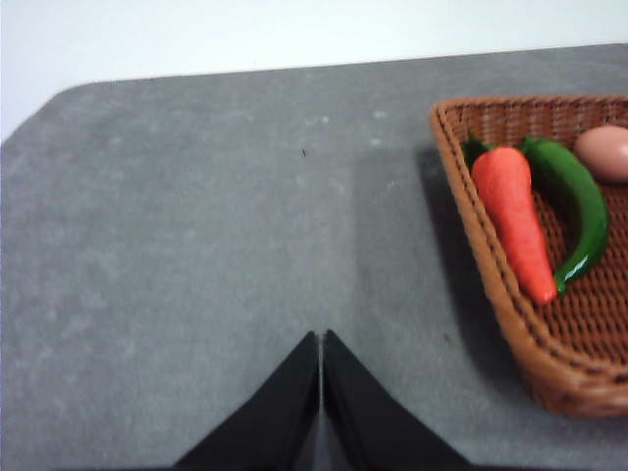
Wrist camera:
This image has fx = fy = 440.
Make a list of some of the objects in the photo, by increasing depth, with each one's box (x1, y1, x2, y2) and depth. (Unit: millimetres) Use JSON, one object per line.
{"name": "brown wicker basket", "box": [431, 95, 628, 417], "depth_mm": 189}
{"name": "red carrot", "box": [471, 147, 556, 305], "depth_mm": 319}
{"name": "brown egg", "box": [574, 126, 628, 183], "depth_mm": 351}

